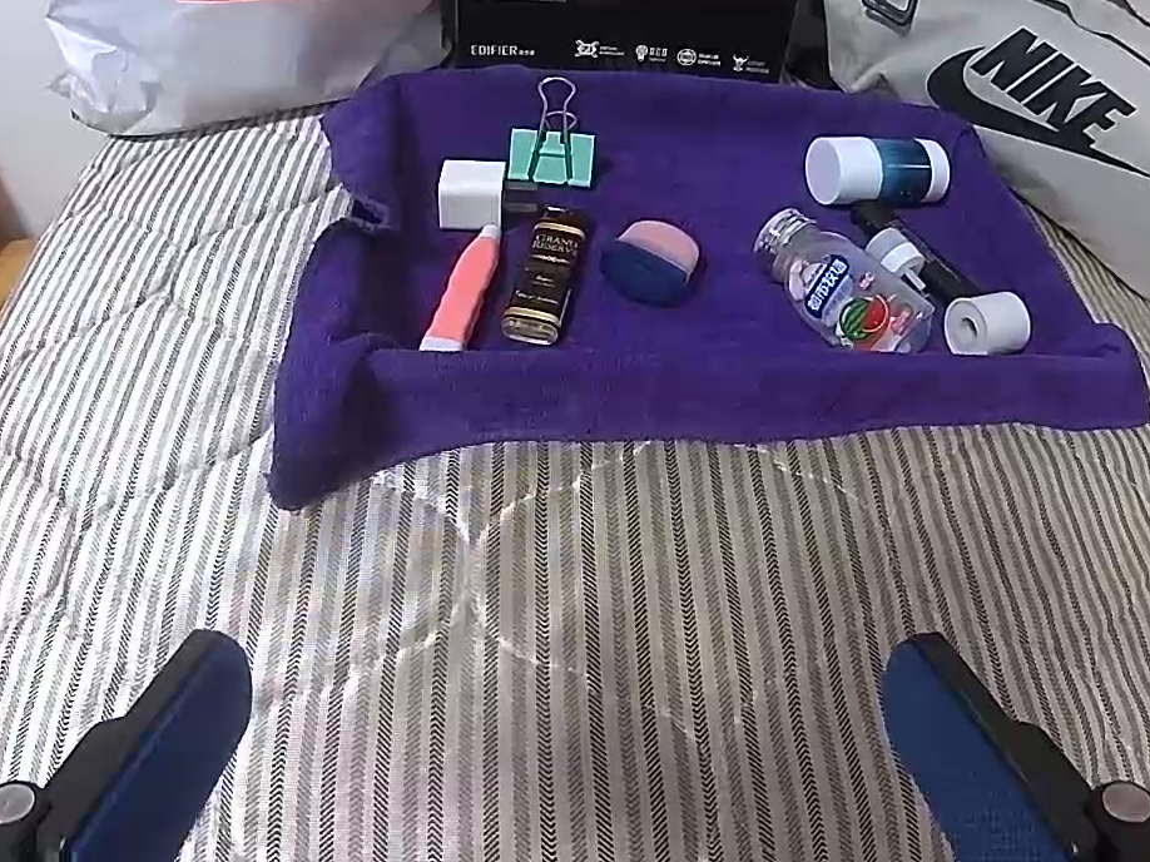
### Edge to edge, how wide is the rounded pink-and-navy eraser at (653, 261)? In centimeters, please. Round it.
Looks like 4 centimeters.

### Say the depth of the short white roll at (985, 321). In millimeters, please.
Its depth is about 299 millimeters.

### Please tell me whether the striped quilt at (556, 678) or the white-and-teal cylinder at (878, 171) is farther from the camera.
The white-and-teal cylinder is the farther one.

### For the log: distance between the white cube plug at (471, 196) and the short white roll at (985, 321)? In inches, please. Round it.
They're about 9 inches apart.

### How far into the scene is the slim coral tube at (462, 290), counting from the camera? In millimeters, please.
Roughly 308 millimeters from the viewpoint.

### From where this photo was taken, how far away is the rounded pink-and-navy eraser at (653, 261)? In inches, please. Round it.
About 12 inches.

